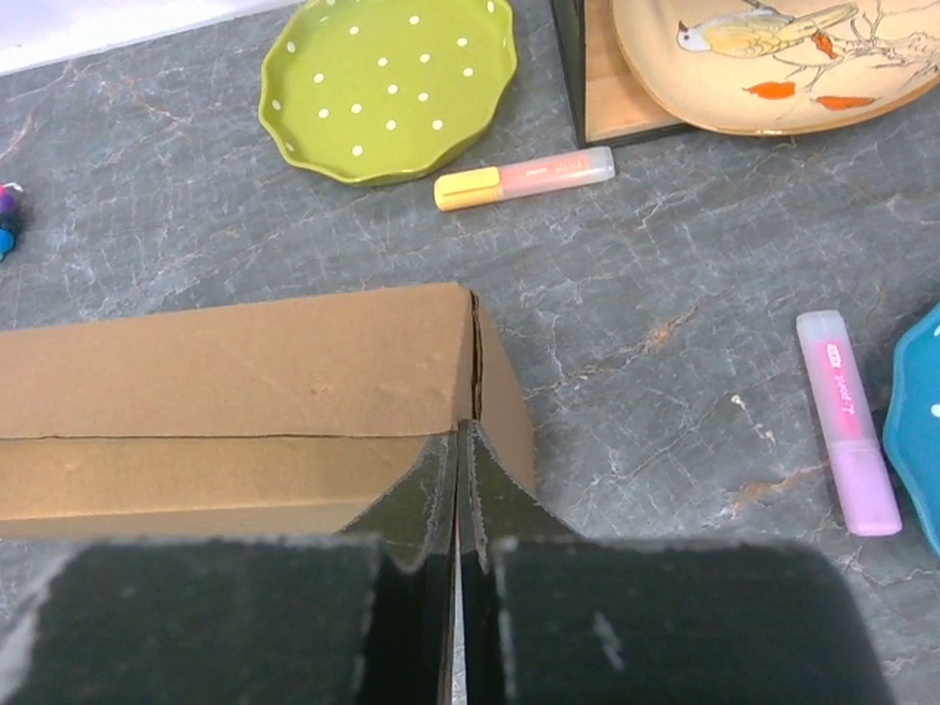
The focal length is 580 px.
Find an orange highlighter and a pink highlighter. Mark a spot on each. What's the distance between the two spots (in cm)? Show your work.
Orange highlighter: pixel (464, 190), depth ≈ 37.6 cm
Pink highlighter: pixel (867, 495), depth ≈ 27.9 cm
Offset in the image plane ≈ 26.5 cm
Depth offset = 37.6 − 27.9 = 9.7 cm
Distance = √(offset in the image plane² + depth offset²) = √(26.5² + 9.7²) = 28.2 cm
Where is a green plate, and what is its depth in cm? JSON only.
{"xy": [379, 88], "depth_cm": 42.4}
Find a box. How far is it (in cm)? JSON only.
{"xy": [256, 417], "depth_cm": 16.3}
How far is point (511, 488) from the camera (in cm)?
9.9
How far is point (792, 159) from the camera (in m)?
0.355
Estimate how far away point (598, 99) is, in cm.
37.8
